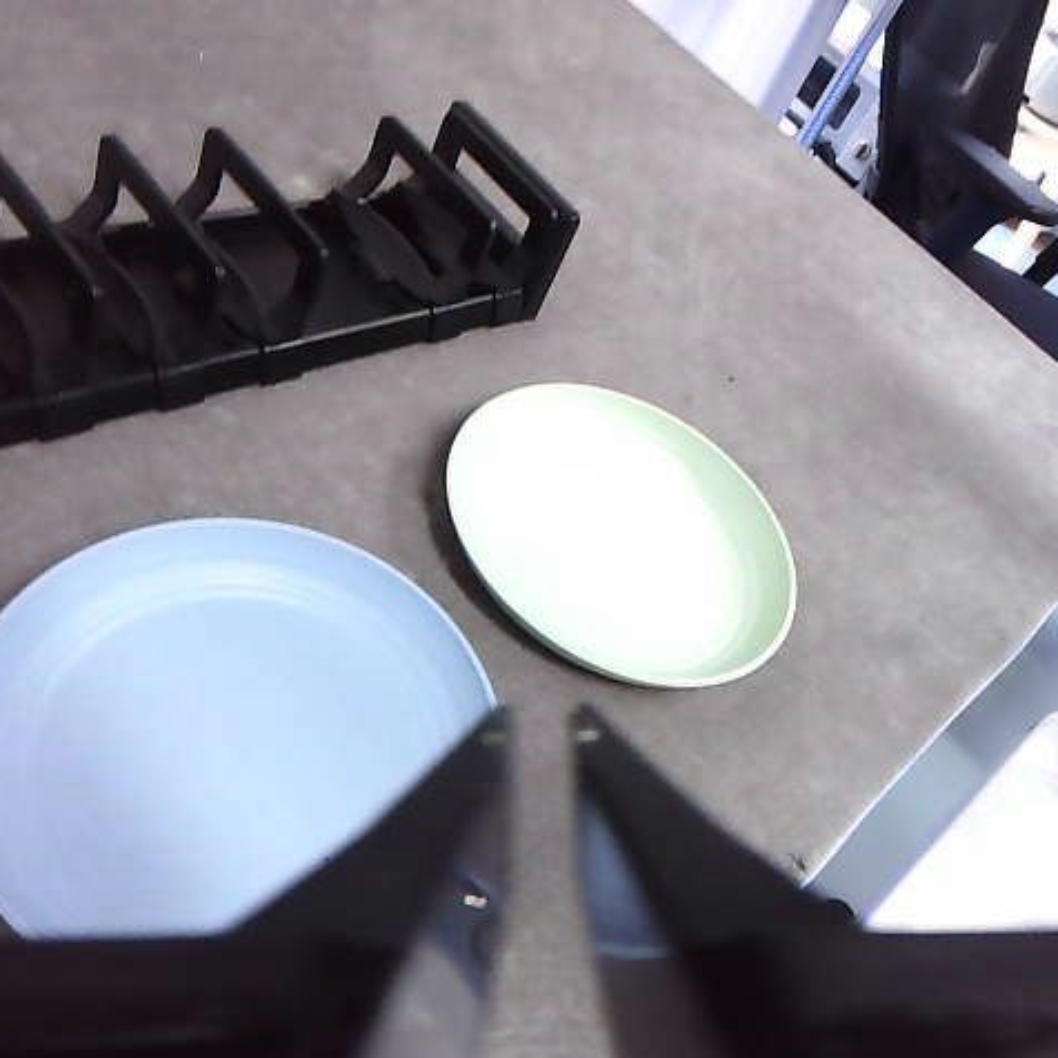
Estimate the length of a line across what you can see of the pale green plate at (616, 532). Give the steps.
Physical span: about 20.1 cm
Edges: (474, 411), (764, 659)
Span in pixels = sqrt((764 - 474)^2 + (659 - 411)^2) = 382 px
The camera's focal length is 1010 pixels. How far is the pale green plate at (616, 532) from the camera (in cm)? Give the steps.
Distance = focal length * physical span / span in pixels = 1010 * 20.1 / 382 = 53.1 cm
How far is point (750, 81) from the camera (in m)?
1.520
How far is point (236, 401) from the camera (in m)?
0.512
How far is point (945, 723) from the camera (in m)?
0.558
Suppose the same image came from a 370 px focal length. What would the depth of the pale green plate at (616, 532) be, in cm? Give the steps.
Distance = focal length * physical span / span in pixels = 370 * 20.1 / 382 = 19.5 cm
